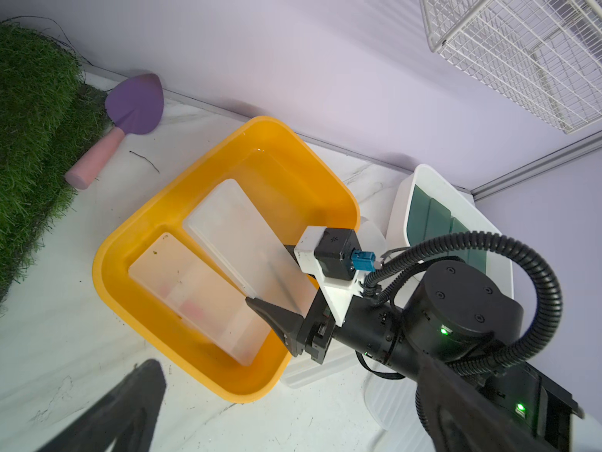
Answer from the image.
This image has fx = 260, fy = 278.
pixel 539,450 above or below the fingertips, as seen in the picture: Below.
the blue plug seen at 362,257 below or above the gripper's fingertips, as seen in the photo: Above.
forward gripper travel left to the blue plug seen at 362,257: 11.5 centimeters.
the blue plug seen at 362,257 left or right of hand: Right.
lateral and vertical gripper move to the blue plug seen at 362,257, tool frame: 5.3 centimeters right, 2.7 centimeters down.
